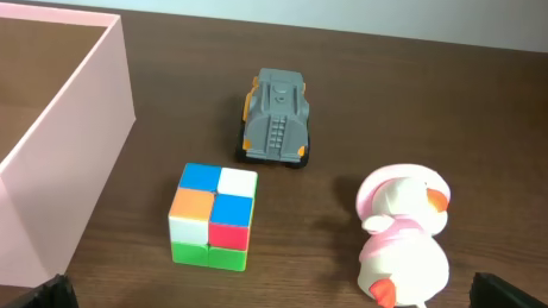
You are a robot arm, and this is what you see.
When you look at this picture and think about how far things are from the camera, which would you say is nearer, the grey toy truck at (x=278, y=119) or the colour cube at (x=215, y=214)? Answer: the colour cube
Tell me how far into the scene the white-pink duck at (x=403, y=239) sits, measured from the camera. Report lengths in cm. Answer: 24.2 cm
what is distance of the point at (x=174, y=94) to the camera
Report lengths in cm. Answer: 41.8 cm
distance from camera to the point at (x=67, y=67), in cm? Answer: 33.6 cm
camera to the point at (x=486, y=0) distance pls
Report lengths in cm. Answer: 58.9 cm
Check whether the distance from the camera to the point at (x=345, y=249) exceeds 70 cm. Answer: no
Estimate the distance between the camera and the point at (x=278, y=193). Report lengths in cm. Answer: 32.5 cm
Is the point at (x=281, y=150) more distant from the camera than 60 cm? Answer: no
